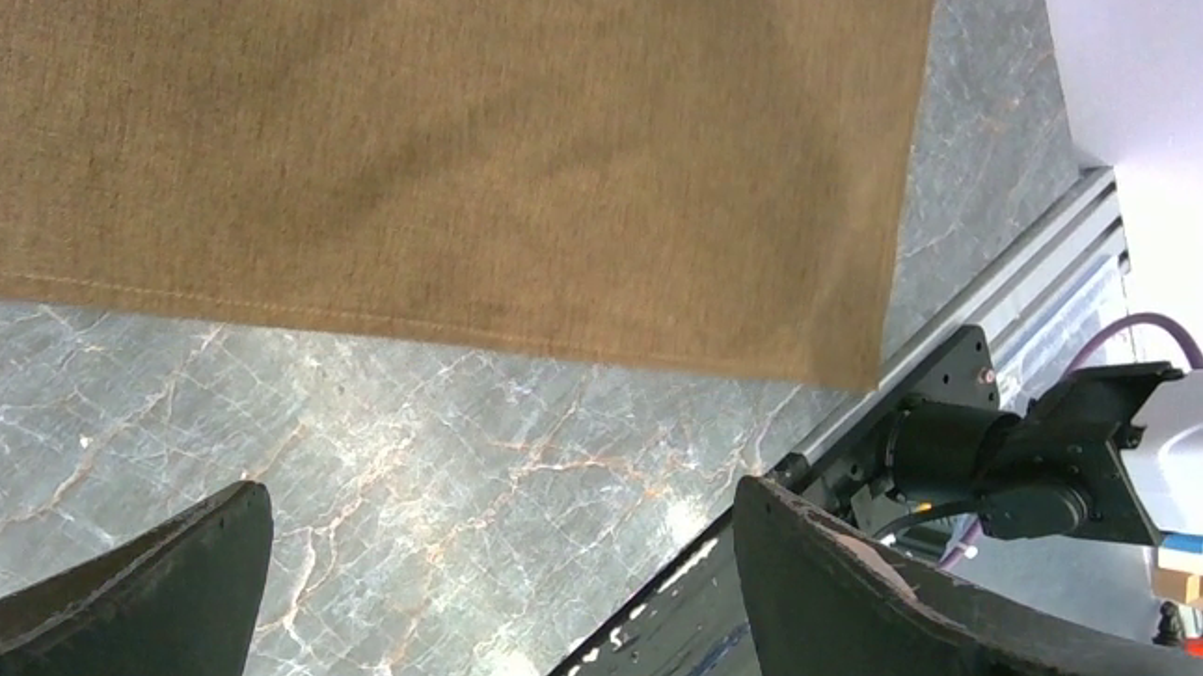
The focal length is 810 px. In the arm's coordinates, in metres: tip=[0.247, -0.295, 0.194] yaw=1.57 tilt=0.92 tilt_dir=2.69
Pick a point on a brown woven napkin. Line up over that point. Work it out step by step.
Brown woven napkin: pixel (514, 148)
Spot straight below the gripper: (263, 406)
Offset right in the image ~ 0.108 m
Offset up in the image ~ 0.106 m
Image right, in the arm's axes = (cos(yaw), sin(yaw)) = (cos(1.57), sin(1.57)) = (0.001, 1.000)
Image up, in the arm's axes = (-sin(yaw), cos(yaw)) = (-1.000, 0.001)
Move = offset right * image right + offset up * image up = 0.108 * (0.001, 1.000) + 0.106 * (-1.000, 0.001) = (-0.106, 0.108) m
New position = tip + move = (0.247, -0.295) + (-0.106, 0.108) = (0.141, -0.187) m
Length of the move = sqrt((-0.106)**2 + 0.108**2) = 0.151 m
Lined up to begin with (within 0.02 m)? 0.151 >= 0.02, so no
